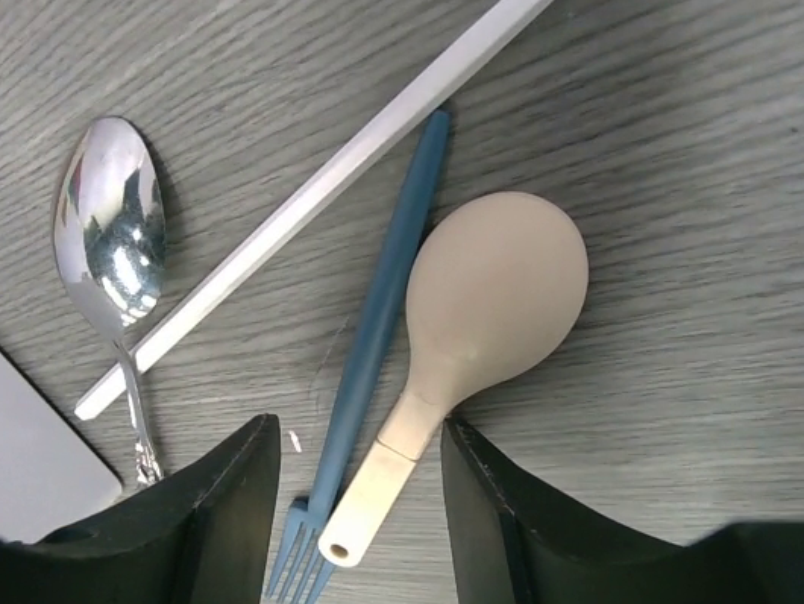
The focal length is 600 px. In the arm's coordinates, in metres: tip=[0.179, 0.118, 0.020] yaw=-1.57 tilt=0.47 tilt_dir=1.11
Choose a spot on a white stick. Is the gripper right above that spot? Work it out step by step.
White stick: pixel (496, 17)
Going straight down, the gripper lands at: (362, 419)
Gap right in the image ≈ 0.021 m
Gap up in the image ≈ 0.091 m
Image right, in the arm's axes = (cos(yaw), sin(yaw)) = (cos(-1.57), sin(-1.57)) = (0.001, -1.000)
Image up, in the arm's axes = (-sin(yaw), cos(yaw)) = (1.000, 0.001)
Move = gap right × image right + gap up × image up = 0.021 × (0.001, -1.000) + 0.091 × (1.000, 0.001) = (0.091, -0.021) m
Goal = tip + move = (0.179, 0.118) + (0.091, -0.021) = (0.270, 0.097) m
Distance to move = √(0.091² + (-0.021)²) = 0.093 m
Lined up (within 0.02 m)? 0.093 ≥ 0.02, so no
